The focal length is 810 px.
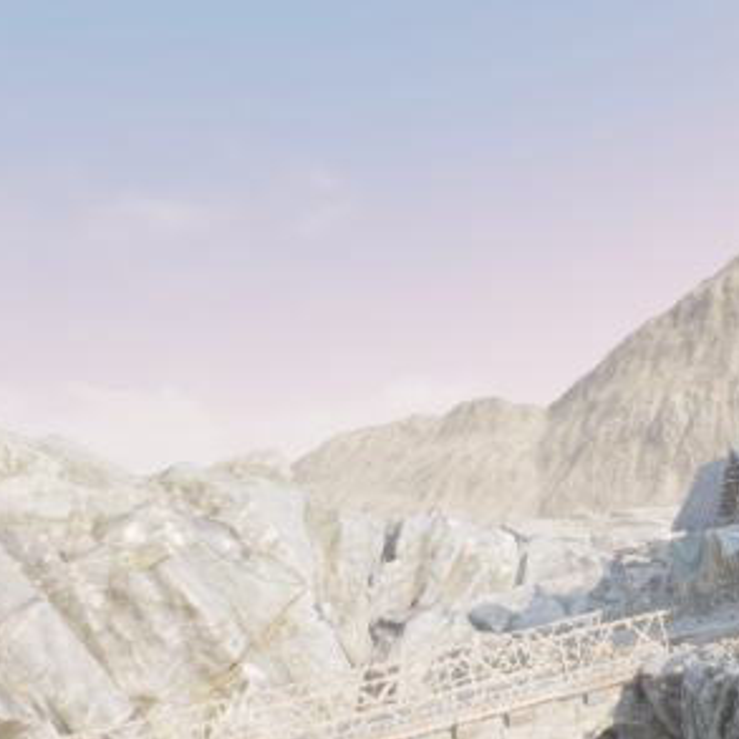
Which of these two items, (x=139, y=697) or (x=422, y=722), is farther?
(x=139, y=697)

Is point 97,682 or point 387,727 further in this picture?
point 97,682

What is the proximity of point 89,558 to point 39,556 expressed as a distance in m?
1.97

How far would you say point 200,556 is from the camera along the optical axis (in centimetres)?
3733

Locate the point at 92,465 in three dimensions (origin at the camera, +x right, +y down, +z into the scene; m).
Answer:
(-12.95, 4.92, 42.00)

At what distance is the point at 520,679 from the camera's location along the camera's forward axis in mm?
22453

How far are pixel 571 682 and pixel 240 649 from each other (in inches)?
736

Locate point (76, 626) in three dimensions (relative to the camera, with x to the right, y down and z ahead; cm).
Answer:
(-1091, 1013, 3308)

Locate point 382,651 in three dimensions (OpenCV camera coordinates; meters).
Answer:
(0.81, 13.36, 37.41)

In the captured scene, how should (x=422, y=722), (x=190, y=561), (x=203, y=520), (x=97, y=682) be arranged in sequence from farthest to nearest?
(x=203, y=520) > (x=190, y=561) > (x=97, y=682) > (x=422, y=722)

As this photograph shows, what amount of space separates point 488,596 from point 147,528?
16040 mm

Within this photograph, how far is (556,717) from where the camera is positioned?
64.8ft

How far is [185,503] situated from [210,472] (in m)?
2.40

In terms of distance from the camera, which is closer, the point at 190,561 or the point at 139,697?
the point at 139,697

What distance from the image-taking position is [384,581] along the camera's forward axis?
4150 cm

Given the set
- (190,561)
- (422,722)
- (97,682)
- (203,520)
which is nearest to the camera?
(422,722)

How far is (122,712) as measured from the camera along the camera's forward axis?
30.7 metres

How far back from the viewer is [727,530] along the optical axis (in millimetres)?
29431

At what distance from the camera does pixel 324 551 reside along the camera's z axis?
1679 inches

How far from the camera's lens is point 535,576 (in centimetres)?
4230

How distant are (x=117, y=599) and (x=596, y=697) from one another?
2174 cm

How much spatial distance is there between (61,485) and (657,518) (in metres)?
38.1

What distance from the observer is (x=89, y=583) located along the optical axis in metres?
34.8
